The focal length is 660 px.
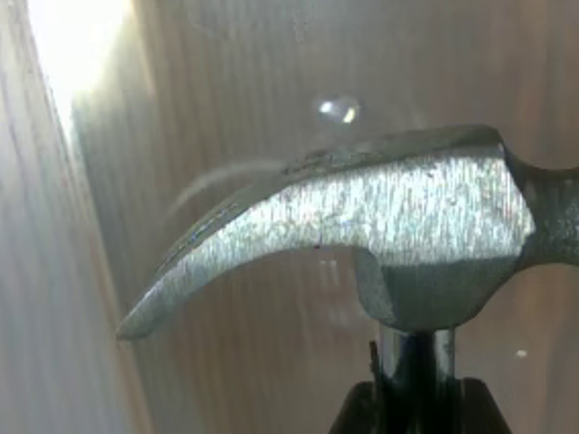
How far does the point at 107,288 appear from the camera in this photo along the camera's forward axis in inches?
8.67

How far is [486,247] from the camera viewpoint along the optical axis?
0.237ft

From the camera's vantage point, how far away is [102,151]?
20.7 centimetres

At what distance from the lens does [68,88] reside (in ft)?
0.666

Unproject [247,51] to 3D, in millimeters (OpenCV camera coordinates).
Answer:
(-11, -46, 189)

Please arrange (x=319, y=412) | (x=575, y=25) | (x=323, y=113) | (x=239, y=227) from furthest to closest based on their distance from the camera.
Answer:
(x=319, y=412) > (x=323, y=113) > (x=575, y=25) > (x=239, y=227)

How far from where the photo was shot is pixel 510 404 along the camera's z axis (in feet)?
0.669

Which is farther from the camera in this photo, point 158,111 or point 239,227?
point 158,111

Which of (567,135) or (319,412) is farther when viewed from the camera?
(319,412)

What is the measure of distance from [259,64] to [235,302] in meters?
0.074

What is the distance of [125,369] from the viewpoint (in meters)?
0.228

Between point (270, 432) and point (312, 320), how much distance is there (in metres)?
0.043

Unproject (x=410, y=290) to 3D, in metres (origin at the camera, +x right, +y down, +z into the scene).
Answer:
(0.014, 0.008, 0.076)

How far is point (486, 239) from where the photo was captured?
0.236 feet

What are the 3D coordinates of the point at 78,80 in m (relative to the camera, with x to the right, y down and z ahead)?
(-0.059, -0.039, 0.202)

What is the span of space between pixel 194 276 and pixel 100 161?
12.9 cm

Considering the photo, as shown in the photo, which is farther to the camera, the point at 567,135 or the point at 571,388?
the point at 571,388

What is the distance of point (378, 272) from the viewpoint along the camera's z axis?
77mm

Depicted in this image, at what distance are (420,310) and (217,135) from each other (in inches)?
5.17

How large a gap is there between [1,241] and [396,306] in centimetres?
17.6

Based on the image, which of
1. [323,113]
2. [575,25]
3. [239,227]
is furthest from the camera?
[323,113]

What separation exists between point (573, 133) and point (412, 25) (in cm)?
5.5

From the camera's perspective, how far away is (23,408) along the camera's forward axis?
0.788 feet
